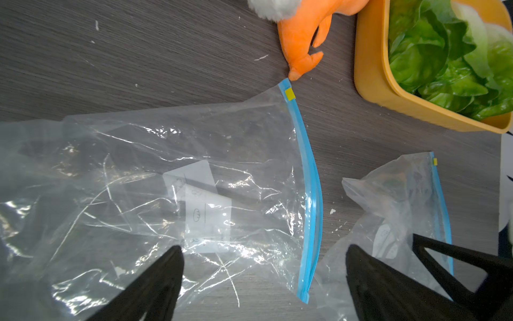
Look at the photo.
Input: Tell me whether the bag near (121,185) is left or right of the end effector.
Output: left
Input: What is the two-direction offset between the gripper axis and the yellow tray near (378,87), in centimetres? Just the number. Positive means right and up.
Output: [17.0, 5.1]
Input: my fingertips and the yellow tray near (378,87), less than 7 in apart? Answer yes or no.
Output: No.
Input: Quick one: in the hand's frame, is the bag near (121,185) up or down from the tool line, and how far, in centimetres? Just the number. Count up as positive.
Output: -2.7
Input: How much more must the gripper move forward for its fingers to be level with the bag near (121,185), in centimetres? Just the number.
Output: 9.5
